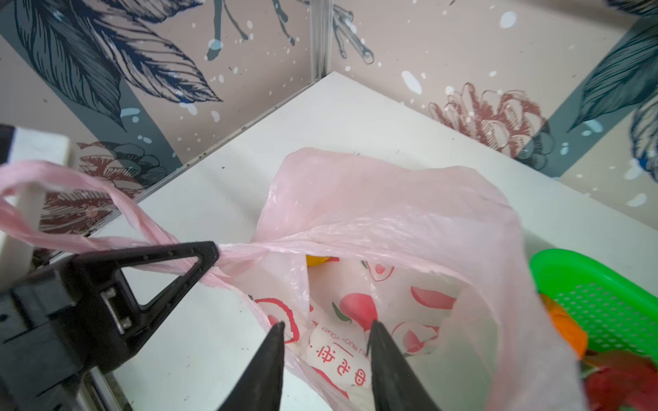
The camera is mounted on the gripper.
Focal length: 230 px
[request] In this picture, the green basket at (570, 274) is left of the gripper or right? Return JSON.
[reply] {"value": "right"}
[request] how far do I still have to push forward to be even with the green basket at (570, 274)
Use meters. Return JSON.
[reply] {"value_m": 0.153}
